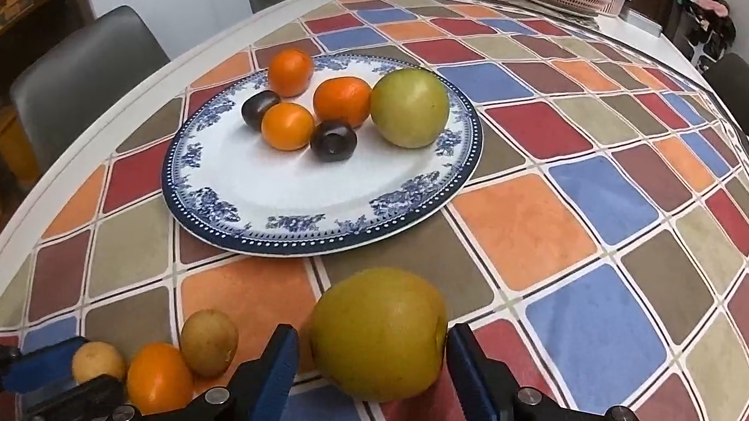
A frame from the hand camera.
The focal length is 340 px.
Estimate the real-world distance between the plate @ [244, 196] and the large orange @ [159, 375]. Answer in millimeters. Roughly 115 mm in a straight line.
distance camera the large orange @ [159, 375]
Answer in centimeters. About 10.5 cm.
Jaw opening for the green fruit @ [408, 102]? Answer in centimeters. Around 4.6 cm across.
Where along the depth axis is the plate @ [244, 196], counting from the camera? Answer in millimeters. 189 mm, roughly.
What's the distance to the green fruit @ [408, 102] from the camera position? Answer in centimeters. About 17.8 cm.
